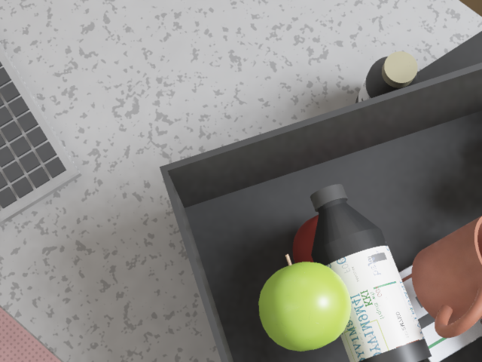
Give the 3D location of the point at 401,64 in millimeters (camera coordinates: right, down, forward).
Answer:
(144, -104, 665)

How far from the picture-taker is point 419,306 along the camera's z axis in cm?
70.1

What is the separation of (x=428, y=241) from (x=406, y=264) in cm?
3.3

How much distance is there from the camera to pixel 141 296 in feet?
2.413

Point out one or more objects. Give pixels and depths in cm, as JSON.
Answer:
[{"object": "mug", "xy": [451, 280], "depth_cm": 58.6}]

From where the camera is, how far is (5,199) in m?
0.740

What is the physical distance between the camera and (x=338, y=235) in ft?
1.988

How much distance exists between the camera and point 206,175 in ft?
2.115

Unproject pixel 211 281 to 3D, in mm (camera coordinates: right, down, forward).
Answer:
(-29, 100, 733)

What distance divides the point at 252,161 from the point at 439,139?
0.226 meters

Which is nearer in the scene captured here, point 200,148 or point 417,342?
point 417,342

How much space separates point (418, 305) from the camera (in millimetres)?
701

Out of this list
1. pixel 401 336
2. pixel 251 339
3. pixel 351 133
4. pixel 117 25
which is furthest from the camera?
pixel 117 25

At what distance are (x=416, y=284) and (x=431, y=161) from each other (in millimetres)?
180

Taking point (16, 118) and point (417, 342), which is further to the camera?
point (16, 118)

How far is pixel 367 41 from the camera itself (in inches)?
31.15

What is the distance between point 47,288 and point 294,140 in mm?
297

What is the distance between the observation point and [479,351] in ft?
2.355
